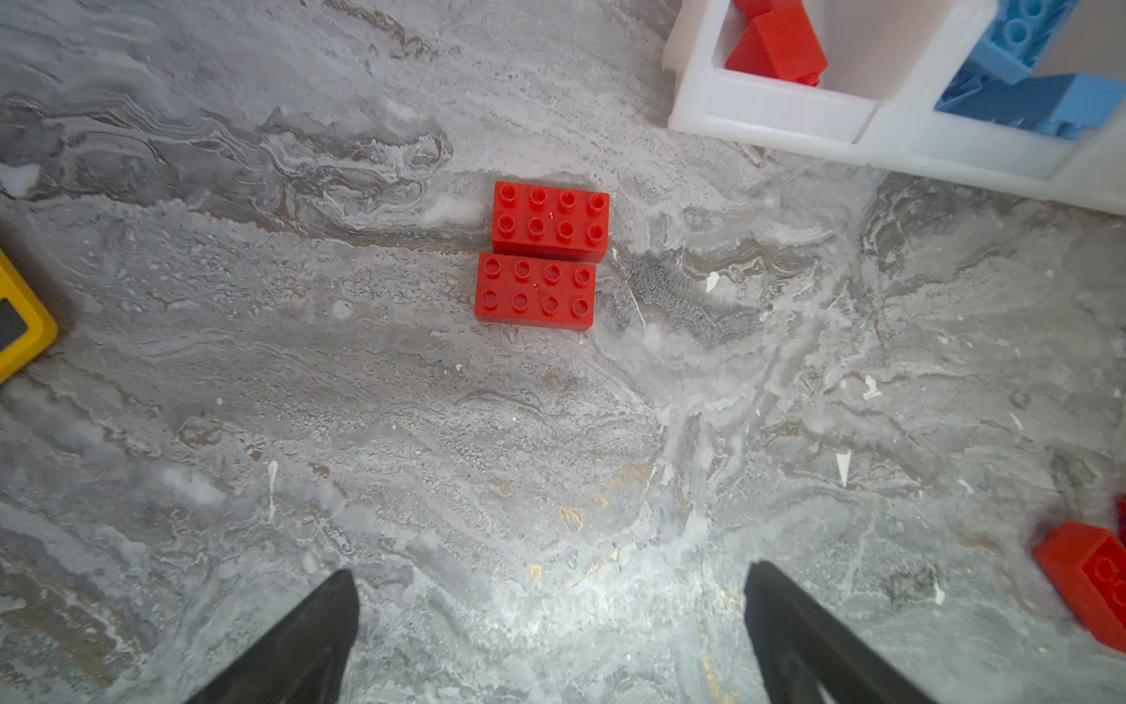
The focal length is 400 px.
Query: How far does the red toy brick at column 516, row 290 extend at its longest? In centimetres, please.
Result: 6.3
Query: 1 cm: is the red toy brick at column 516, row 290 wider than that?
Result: Yes
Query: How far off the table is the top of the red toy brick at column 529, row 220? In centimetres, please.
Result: 2.4
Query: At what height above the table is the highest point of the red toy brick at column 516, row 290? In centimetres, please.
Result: 2.4
